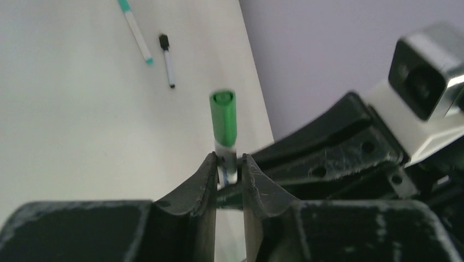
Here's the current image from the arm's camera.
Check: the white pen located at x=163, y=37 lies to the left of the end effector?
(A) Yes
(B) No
(A)

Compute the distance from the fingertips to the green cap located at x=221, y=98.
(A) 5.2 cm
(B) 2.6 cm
(A)

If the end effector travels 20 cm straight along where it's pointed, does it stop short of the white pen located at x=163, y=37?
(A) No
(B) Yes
(B)

